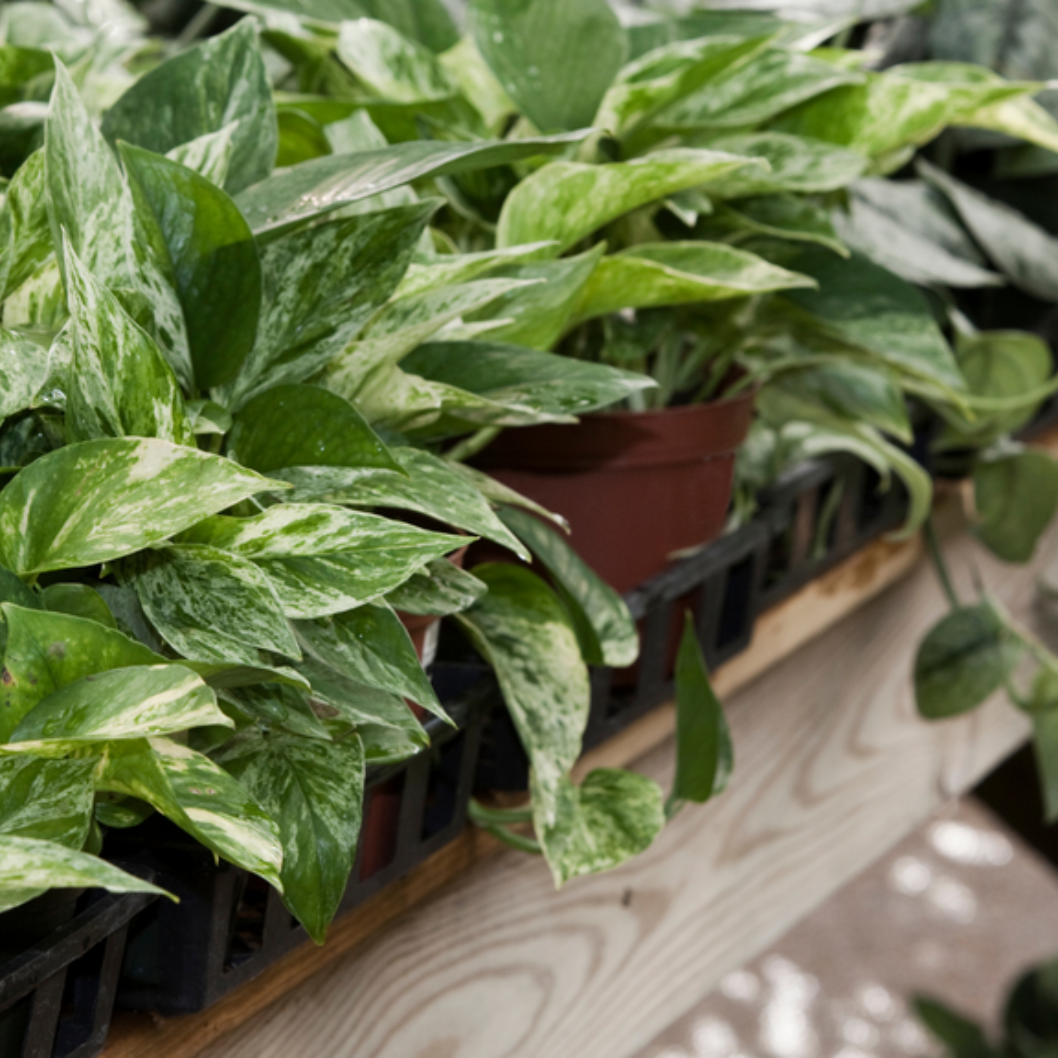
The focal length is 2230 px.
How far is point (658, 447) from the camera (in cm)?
110.2
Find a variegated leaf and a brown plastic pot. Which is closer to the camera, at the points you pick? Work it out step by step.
Variegated leaf: pixel (377, 175), depth ~ 86.4 cm
Brown plastic pot: pixel (629, 480), depth ~ 110.5 cm
Compare the depths: 86.4 < 110.5
Answer: variegated leaf
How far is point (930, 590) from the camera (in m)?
1.501
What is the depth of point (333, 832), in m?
0.823
